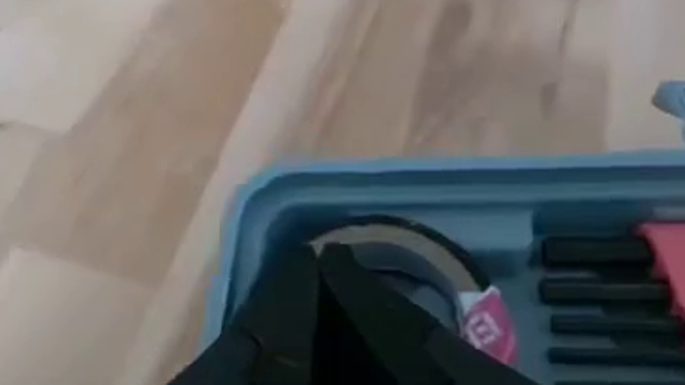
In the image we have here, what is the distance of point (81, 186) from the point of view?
15.2 cm

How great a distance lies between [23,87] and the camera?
17.5 centimetres

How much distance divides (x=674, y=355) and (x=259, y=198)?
0.074 metres

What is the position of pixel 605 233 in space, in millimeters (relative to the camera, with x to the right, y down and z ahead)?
(47, 7, 121)

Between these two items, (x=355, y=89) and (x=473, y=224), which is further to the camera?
(x=355, y=89)

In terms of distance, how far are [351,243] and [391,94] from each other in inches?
2.35

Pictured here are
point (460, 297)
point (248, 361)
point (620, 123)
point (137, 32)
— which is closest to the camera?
point (248, 361)

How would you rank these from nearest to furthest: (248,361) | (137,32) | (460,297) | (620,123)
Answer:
(248,361) < (460,297) < (620,123) < (137,32)

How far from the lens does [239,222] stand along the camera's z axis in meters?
0.113

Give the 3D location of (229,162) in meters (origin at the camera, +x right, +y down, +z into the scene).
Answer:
(-0.029, -0.008, 0.152)

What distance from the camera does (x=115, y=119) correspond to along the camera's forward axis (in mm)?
164

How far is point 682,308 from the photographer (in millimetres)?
108

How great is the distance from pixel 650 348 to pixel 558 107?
0.062m

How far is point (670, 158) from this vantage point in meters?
0.115

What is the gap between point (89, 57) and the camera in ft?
0.590

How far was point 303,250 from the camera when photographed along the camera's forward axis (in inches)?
4.10

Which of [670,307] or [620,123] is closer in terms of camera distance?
[670,307]

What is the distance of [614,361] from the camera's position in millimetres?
111

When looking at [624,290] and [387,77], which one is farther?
[387,77]

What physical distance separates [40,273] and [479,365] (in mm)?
112

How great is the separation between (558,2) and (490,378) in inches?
5.35

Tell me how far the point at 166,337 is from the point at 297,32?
9.4 centimetres

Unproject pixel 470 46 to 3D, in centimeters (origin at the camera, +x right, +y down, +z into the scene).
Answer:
(3.3, -3.9, 16.7)
